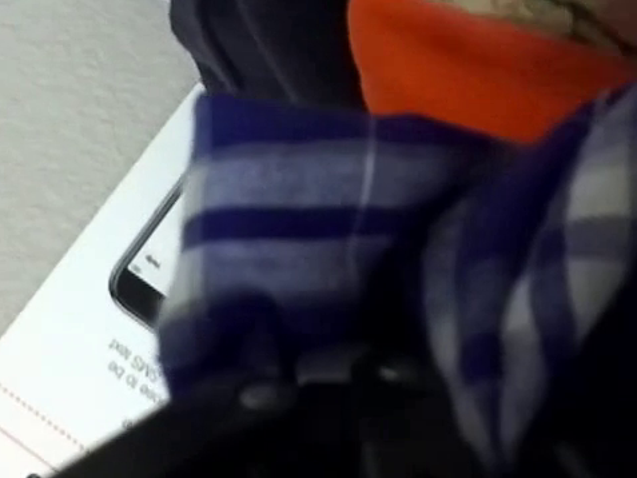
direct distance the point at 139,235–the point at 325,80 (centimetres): 36
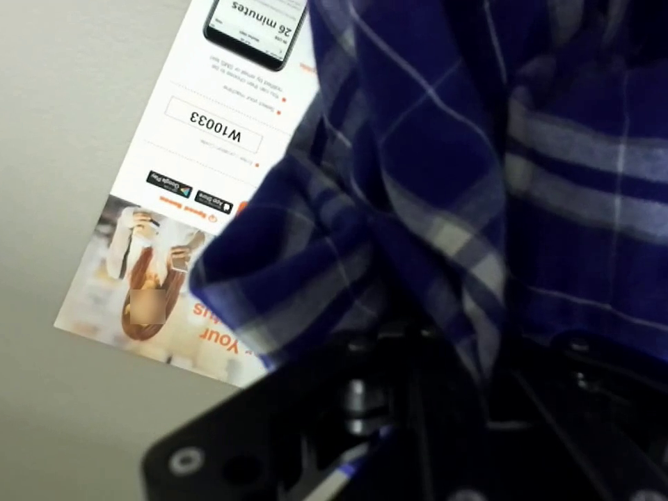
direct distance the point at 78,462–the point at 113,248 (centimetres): 31
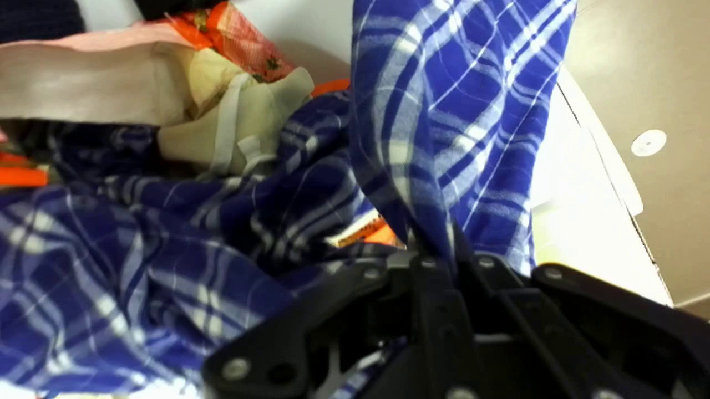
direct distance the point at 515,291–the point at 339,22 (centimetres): 36
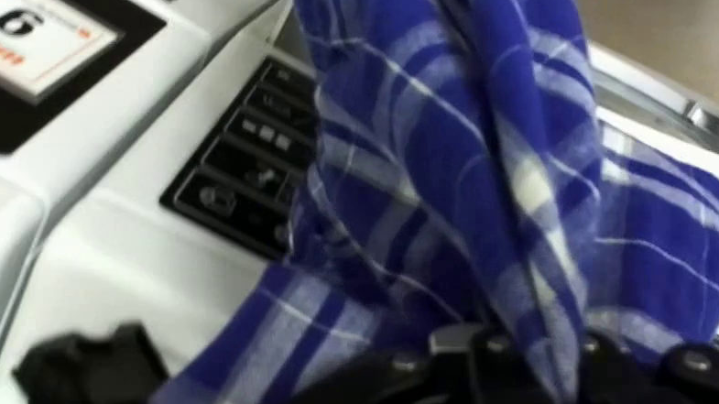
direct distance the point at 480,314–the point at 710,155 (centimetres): 54
